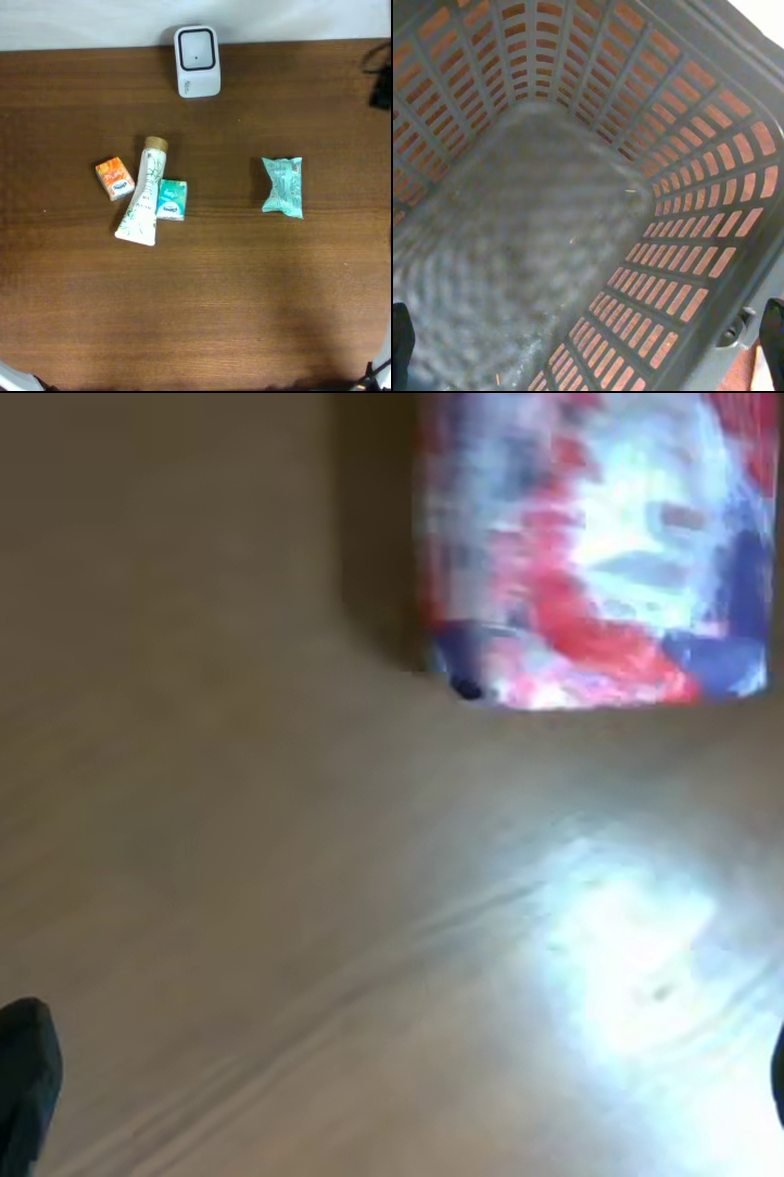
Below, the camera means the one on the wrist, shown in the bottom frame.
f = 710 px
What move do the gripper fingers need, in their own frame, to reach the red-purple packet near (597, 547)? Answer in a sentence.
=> Getting the fingertips onto the red-purple packet near (597, 547) requires moving 6.3 cm right, 4.5 cm up and 17.6 cm forward.
